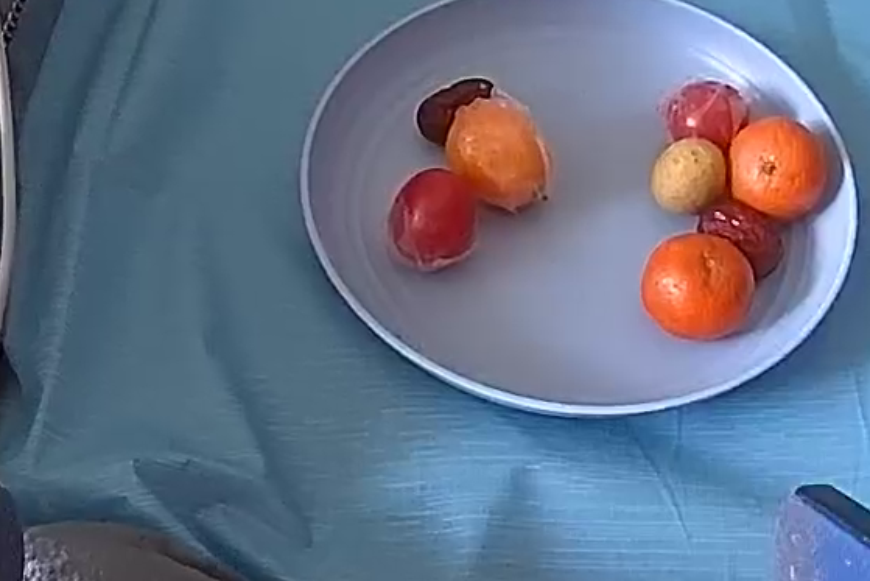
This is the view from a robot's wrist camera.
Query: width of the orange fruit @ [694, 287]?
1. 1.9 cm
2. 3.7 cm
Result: 2
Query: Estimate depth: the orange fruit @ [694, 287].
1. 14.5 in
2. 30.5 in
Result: 1
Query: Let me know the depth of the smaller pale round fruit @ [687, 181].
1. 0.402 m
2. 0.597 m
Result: 1
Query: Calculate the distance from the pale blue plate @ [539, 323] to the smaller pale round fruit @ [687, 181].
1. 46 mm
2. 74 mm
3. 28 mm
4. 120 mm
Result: 2
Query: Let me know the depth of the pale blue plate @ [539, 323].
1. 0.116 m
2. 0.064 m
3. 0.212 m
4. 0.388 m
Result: 4
